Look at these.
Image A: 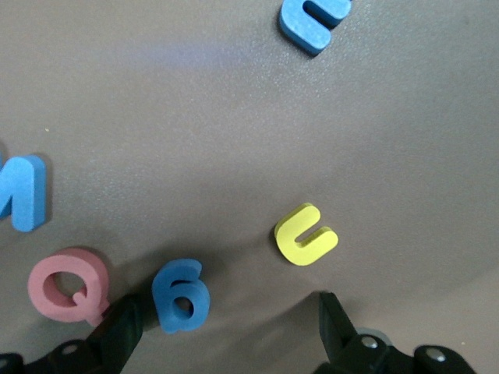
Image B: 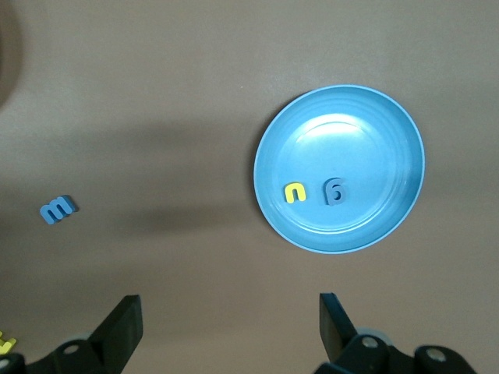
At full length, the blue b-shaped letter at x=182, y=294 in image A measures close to 34 millimeters.
